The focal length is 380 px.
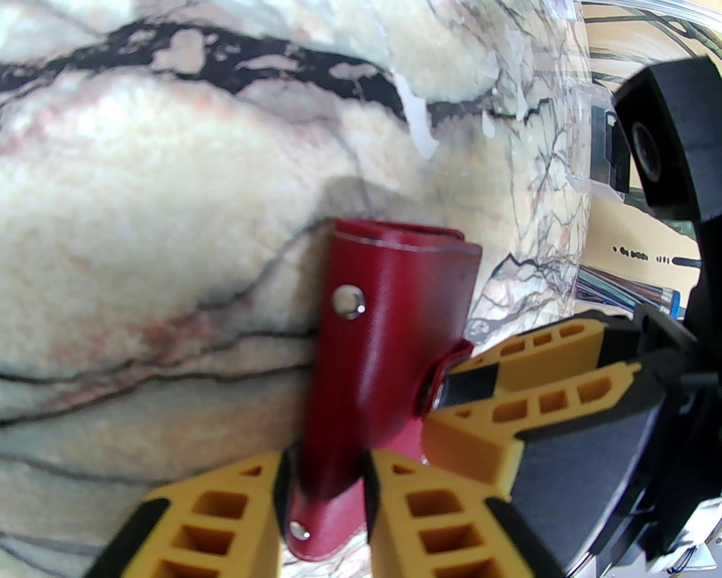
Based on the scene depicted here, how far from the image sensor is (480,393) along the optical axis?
120mm

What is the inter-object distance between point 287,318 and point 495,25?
162 mm

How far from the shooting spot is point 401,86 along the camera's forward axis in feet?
0.30

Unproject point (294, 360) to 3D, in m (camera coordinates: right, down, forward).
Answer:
(-0.008, 0.020, 0.088)

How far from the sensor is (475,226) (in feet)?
0.48

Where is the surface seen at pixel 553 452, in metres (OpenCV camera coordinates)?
(0.049, 0.037, 0.062)

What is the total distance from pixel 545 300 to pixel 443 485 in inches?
11.67

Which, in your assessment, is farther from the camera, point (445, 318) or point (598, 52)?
point (598, 52)

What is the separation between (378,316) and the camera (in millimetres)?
77

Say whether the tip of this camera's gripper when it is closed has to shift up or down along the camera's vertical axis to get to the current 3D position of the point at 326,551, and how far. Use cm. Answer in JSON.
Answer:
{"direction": "down", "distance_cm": 4.5}

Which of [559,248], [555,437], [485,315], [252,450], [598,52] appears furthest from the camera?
[598,52]

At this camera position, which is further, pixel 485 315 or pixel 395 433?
pixel 485 315

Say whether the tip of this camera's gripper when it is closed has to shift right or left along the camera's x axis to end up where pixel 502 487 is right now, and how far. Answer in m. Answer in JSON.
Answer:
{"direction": "right", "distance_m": 0.046}

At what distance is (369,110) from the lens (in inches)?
3.40

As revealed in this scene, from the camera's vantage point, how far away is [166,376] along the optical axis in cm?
6.4

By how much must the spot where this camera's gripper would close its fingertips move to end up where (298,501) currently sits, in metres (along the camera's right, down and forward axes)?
(-0.003, 0.018, 0.002)

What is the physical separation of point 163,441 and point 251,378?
0.03 m

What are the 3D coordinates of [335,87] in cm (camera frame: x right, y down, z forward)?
(0.2, -4.3, 7.7)

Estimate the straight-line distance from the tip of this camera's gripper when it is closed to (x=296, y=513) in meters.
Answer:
0.03

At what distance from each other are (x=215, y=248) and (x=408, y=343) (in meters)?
0.05

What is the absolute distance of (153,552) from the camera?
4.4 cm

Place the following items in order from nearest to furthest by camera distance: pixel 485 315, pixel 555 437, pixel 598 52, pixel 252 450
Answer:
pixel 555 437 < pixel 252 450 < pixel 485 315 < pixel 598 52

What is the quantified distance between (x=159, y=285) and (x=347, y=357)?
0.136 feet

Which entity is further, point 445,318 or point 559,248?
point 559,248

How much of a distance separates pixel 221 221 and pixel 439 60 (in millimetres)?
91

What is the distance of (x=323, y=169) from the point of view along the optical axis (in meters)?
0.08

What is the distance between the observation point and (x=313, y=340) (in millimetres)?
91
